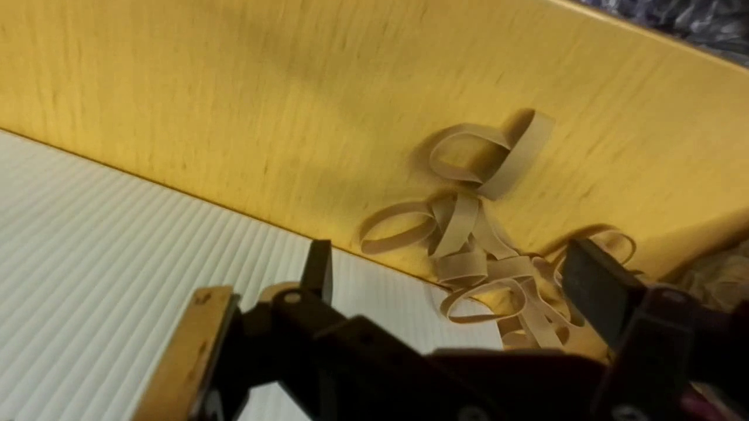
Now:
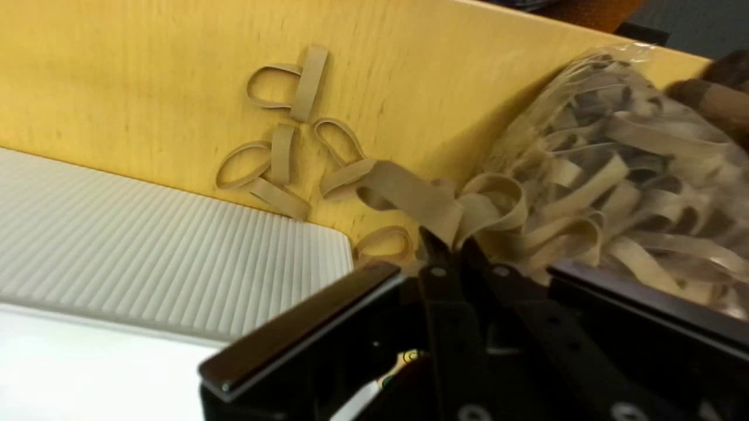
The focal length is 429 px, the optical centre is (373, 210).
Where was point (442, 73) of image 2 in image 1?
[686, 163]
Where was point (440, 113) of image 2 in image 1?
[661, 206]
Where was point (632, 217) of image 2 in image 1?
out of view
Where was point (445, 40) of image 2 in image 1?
[710, 125]
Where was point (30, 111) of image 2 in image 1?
[156, 136]
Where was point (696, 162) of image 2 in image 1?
out of view
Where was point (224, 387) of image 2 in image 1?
on the gripper
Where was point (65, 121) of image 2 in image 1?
[194, 152]
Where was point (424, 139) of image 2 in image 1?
[627, 231]
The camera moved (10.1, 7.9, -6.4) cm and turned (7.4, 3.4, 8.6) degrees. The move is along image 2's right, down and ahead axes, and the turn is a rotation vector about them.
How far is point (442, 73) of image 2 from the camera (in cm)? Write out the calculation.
In image 1: (686, 163)
Lens distortion: small
Without the rotation = (686, 163) rotated by (-7.4, -3.4, -8.6) degrees = (639, 177)
Disparity in x = 639 - 442 = 197 px
Pixels from centre = 639 - 373 = 266 px
Depth = (focal length * move right - pixels from centre * move ahead) / disparity = (429 * 10.1 - 266 * (-6.4)) / 197 = (4332.9 - (-1702.4)) / 197 = 6035.3 / 197 = 30.6 cm
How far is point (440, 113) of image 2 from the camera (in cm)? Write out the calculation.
In image 1: (661, 206)
Lens distortion: small
Without the rotation = (661, 206) rotated by (-7.4, -3.4, -8.6) degrees = (626, 221)
Disparity in x = 626 - 440 = 186 px
Pixels from centre = 626 - 373 = 253 px
Depth = (focal length * move right - pixels from centre * move ahead) / disparity = (429 * 10.1 - 253 * (-6.4)) / 186 = (4332.9 - (-1619.2)) / 186 = 5952.1 / 186 = 32.0 cm
